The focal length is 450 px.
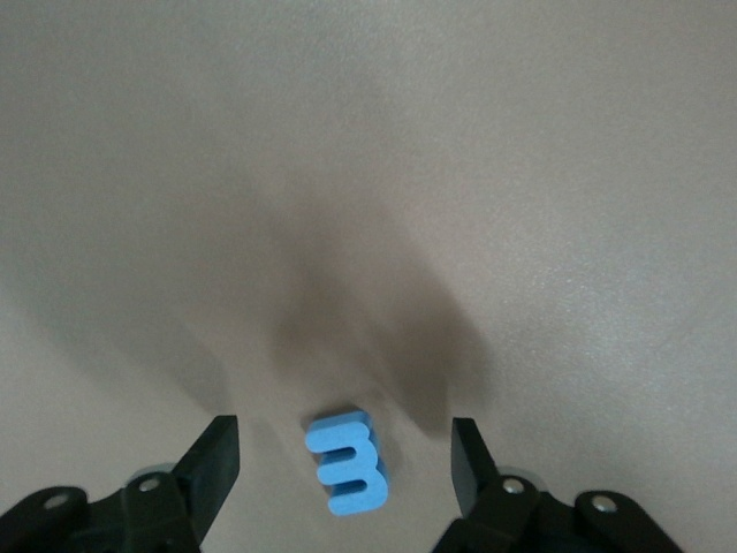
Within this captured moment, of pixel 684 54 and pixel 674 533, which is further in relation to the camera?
pixel 674 533

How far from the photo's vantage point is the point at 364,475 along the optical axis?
160 mm

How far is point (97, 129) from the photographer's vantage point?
14.7 cm

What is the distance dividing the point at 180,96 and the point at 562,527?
16.3 centimetres

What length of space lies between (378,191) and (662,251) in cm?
9.3

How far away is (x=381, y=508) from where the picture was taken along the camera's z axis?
17.0 cm

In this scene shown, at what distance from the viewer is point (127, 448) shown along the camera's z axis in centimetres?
17.3

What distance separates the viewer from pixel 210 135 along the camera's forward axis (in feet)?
0.48

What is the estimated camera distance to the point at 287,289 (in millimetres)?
154

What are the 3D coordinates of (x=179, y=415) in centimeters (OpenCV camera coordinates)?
(-7.3, 5.1, 16.8)

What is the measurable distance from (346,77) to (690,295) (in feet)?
0.43

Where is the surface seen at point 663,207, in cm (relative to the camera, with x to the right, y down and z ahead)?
(9.2, -2.3, 13.9)

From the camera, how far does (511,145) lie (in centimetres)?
13.9

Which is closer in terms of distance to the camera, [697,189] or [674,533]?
[697,189]

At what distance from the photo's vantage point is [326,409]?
0.534 ft

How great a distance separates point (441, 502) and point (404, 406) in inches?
1.65

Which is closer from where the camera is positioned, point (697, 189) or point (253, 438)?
point (697, 189)

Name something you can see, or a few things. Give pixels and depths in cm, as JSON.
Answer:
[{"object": "blue E-shaped letter", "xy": [347, 462], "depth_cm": 15.9}]
